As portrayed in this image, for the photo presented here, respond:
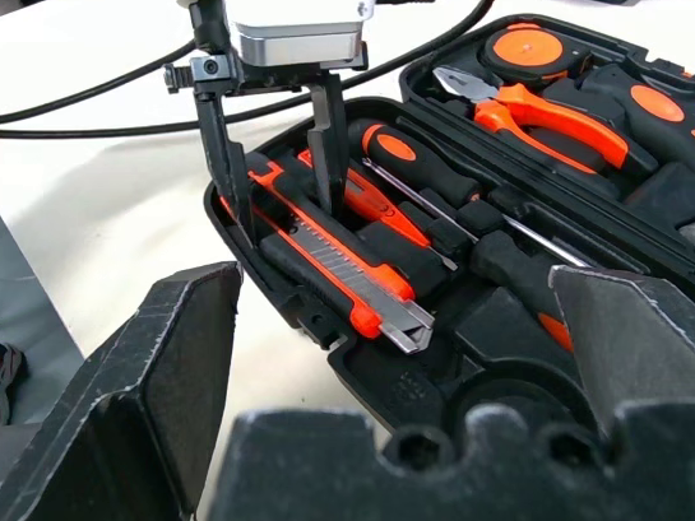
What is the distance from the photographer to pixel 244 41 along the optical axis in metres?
0.156

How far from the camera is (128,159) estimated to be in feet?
1.169

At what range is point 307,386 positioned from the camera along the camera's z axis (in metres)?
0.228

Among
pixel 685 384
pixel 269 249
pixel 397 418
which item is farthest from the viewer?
pixel 269 249

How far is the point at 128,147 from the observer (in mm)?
366

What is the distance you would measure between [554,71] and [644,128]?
71 mm

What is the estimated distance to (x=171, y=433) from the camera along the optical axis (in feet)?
0.213

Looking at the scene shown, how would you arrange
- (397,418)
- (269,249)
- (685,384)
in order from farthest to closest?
(269,249), (397,418), (685,384)

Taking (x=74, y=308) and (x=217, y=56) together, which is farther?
(x=74, y=308)

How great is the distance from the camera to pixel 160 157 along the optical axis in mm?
353

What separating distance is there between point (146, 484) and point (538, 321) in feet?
0.602

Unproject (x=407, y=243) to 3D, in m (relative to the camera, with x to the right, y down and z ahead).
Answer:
(0.030, -0.008, 0.246)

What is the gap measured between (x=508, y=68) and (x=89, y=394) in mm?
323

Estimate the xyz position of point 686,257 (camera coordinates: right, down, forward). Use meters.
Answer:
(0.149, -0.001, 0.217)

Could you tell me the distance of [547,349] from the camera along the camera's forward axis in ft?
0.672

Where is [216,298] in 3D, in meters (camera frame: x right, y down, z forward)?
(-0.022, 0.007, 0.087)

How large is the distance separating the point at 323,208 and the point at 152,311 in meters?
0.197

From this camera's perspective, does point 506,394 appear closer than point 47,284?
Yes

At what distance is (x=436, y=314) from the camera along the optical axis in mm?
234

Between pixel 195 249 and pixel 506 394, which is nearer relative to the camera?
pixel 506 394

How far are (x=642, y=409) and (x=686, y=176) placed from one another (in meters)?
0.249

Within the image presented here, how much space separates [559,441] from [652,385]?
2.7 centimetres

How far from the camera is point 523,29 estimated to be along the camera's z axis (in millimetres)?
347
